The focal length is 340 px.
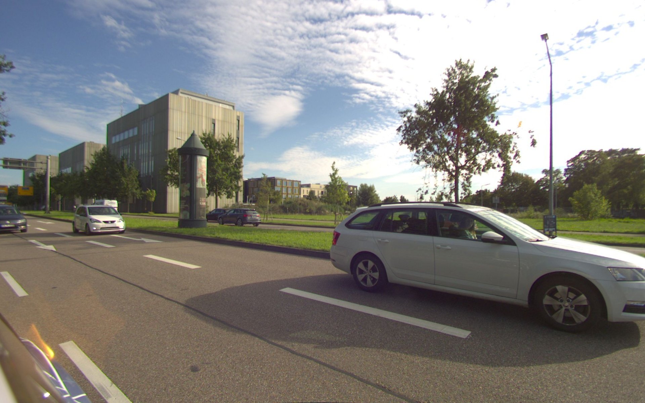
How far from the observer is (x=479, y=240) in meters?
4.41

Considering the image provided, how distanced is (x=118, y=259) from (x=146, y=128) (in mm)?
74299

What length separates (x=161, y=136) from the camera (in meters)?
68.9

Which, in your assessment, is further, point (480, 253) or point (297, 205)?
point (297, 205)

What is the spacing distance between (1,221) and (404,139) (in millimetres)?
25199

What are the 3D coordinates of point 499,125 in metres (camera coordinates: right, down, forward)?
(11.75, -4.72, 21.68)

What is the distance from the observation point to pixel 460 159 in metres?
21.4

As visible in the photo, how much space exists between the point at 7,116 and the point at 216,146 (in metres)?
22.4

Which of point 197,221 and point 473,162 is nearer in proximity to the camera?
point 197,221

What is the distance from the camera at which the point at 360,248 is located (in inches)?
220

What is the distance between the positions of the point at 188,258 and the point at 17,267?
3.98 m

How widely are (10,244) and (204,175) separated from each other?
339 inches

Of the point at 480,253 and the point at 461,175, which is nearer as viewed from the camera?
the point at 480,253

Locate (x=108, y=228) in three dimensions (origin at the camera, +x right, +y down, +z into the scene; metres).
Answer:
(-10.60, 1.38, 16.96)

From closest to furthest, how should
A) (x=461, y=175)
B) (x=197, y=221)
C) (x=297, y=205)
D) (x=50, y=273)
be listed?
(x=50, y=273)
(x=197, y=221)
(x=461, y=175)
(x=297, y=205)

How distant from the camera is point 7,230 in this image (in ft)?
59.9

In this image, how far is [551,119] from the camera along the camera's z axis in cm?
1869

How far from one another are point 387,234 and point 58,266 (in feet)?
26.8

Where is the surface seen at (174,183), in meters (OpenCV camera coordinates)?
(-20.02, -2.34, 46.77)

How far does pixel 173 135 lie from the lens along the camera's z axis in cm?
6746

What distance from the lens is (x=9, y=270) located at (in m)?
7.86

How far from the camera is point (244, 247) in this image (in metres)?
11.5

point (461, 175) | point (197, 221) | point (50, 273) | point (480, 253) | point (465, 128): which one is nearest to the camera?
point (480, 253)
